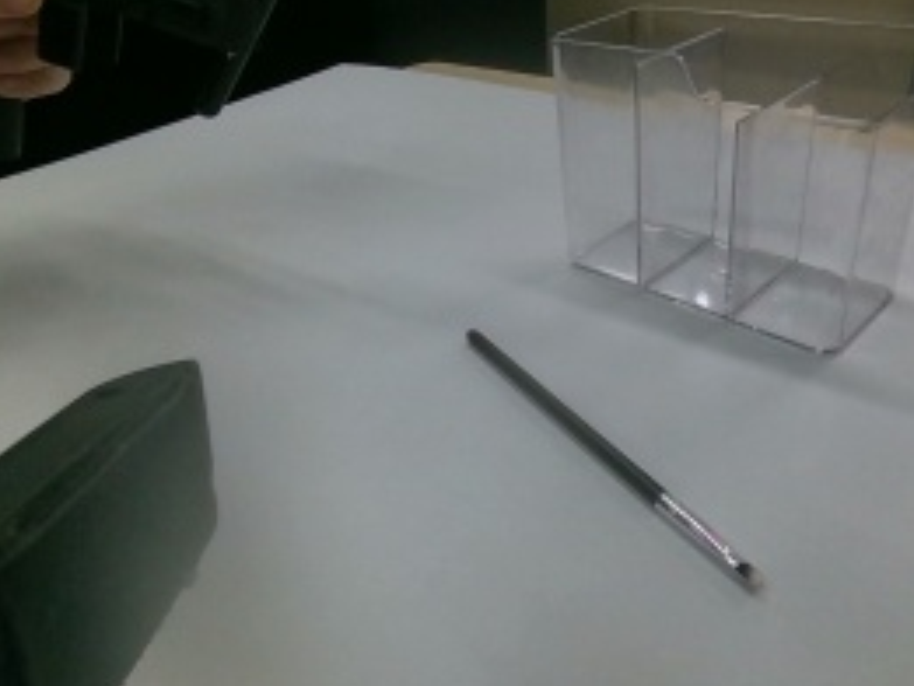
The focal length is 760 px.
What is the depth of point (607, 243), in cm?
32.2
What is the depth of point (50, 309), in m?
0.363
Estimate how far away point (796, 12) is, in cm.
143.3
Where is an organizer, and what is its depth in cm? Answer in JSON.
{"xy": [744, 117], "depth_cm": 24.2}
